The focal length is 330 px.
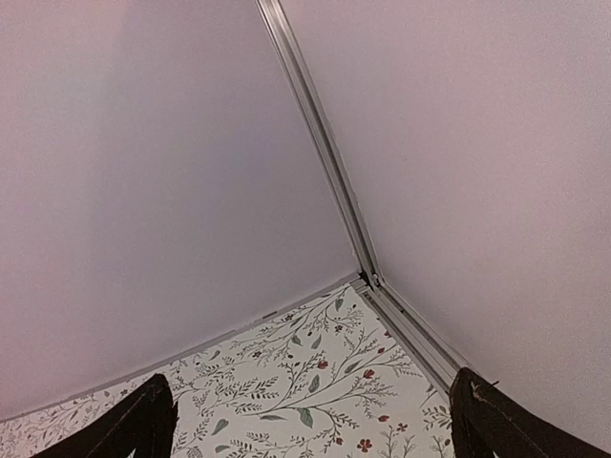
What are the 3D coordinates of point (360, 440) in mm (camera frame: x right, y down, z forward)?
(59, 237, 307)

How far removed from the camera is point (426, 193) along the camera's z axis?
308 mm

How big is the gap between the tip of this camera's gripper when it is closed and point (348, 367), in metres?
0.354

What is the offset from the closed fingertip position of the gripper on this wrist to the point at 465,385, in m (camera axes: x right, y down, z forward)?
(0.047, -0.004, -0.010)

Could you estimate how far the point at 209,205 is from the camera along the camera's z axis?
0.535 metres

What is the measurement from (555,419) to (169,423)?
0.305 metres

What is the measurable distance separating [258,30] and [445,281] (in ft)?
1.551

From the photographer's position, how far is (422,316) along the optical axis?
1.471 feet

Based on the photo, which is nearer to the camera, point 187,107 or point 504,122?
point 504,122

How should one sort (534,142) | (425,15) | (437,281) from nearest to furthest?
(534,142) → (425,15) → (437,281)

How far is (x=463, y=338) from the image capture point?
342 millimetres

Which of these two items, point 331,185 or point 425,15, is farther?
point 331,185

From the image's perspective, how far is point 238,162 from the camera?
528 mm

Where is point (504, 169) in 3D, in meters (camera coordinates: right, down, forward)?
(0.130, -0.038, 0.186)

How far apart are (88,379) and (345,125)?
0.738 metres

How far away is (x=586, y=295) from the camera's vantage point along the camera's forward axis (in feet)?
0.476

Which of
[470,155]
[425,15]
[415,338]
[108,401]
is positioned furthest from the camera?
[108,401]

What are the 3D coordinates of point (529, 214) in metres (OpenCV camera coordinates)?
(0.144, -0.009, 0.178)

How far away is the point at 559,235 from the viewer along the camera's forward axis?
0.514 ft

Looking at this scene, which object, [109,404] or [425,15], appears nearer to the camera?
[425,15]

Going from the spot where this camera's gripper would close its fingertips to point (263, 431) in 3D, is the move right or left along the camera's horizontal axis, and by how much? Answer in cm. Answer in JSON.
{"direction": "left", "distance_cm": 5.7}

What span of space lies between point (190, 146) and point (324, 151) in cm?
22.3

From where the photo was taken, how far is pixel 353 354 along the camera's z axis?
0.433 metres

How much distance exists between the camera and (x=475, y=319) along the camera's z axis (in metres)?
0.300

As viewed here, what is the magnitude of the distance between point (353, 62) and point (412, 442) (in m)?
0.413

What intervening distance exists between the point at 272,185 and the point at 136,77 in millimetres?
298

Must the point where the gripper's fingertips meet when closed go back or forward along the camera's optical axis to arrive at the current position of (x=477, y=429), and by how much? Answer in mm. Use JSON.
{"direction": "back", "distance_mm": 19}
